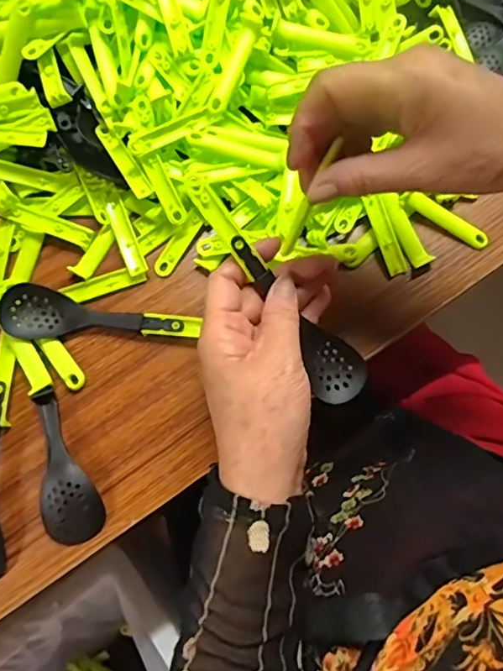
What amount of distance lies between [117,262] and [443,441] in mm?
293

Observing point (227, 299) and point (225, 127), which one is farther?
point (225, 127)

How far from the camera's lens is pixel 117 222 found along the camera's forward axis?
403 mm

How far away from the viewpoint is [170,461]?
1.251 feet

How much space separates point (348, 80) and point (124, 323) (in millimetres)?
231

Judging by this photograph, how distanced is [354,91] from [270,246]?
0.371 ft

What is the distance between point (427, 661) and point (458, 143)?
238mm

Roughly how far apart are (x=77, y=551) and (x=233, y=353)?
188 millimetres

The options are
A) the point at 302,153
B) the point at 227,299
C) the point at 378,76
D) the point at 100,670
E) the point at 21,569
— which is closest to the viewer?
the point at 378,76

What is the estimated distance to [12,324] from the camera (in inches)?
15.17

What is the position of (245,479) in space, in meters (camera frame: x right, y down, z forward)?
(-0.003, 0.075, 0.284)

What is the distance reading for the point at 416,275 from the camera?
39.7cm

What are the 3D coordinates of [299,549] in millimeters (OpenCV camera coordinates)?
(27, 118, 306)

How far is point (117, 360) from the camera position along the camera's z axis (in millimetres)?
394

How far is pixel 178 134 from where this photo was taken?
0.385m

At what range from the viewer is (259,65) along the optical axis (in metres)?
0.396

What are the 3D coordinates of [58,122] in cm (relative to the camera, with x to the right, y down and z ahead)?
(-14.9, -16.5, 39.3)

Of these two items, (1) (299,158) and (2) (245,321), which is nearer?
(1) (299,158)

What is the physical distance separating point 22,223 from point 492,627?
0.387m

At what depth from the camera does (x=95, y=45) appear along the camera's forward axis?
38.6cm

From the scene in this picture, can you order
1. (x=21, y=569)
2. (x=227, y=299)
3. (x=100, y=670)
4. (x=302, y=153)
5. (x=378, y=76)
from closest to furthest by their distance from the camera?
(x=378, y=76)
(x=302, y=153)
(x=227, y=299)
(x=21, y=569)
(x=100, y=670)

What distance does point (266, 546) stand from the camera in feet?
0.938

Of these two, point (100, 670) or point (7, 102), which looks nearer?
point (7, 102)
